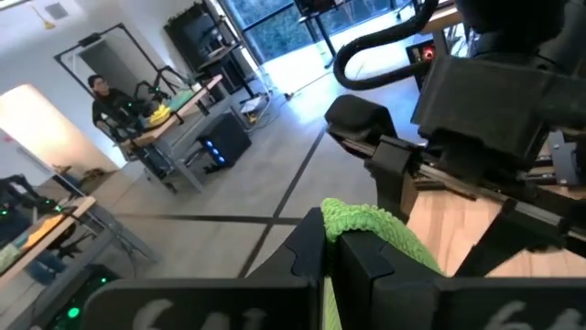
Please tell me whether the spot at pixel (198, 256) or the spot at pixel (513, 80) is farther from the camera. the spot at pixel (198, 256)
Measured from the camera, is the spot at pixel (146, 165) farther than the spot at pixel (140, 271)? yes
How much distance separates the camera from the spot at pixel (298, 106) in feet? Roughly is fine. 13 ft
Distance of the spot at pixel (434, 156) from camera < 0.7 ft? yes
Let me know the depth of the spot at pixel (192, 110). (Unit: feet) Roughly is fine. 11 ft
